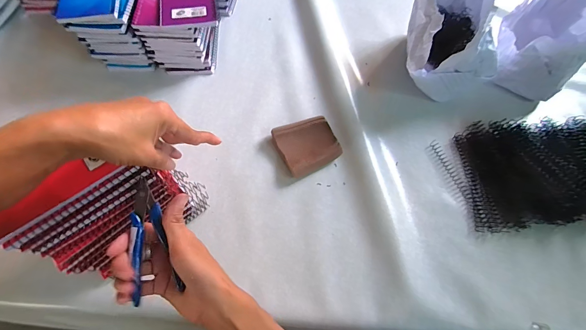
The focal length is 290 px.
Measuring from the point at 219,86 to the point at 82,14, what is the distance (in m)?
0.21

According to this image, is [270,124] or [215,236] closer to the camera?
[215,236]

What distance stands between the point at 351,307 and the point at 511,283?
22.2cm

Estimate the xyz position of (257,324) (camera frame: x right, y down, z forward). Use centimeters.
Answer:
(-3.5, 15.8, 29.1)

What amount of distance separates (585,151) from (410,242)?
0.980ft

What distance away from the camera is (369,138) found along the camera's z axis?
47.3cm

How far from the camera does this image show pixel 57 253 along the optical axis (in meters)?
0.30

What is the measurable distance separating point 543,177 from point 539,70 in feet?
0.58

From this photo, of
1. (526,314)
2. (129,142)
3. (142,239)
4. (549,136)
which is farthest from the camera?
(549,136)

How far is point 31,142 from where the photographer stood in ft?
0.65

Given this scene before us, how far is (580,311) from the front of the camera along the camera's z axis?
0.37 meters

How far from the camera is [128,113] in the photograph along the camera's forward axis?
248 millimetres

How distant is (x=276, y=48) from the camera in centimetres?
56.5

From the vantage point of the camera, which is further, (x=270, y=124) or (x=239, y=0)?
(x=239, y=0)

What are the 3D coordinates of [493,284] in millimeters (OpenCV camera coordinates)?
(266, 159, 391)

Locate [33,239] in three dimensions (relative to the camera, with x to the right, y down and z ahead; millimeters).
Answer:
(-243, 69, 275)

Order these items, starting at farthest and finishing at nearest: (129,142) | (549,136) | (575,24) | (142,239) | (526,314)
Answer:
(575,24) → (549,136) → (526,314) → (142,239) → (129,142)

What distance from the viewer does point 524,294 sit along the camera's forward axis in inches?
15.25

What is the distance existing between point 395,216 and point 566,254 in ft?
0.79

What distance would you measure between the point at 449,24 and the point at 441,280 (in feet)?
1.45

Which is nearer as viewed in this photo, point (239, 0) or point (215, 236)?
point (215, 236)

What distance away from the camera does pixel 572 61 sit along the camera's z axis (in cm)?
42.9

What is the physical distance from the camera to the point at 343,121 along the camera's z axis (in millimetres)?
488
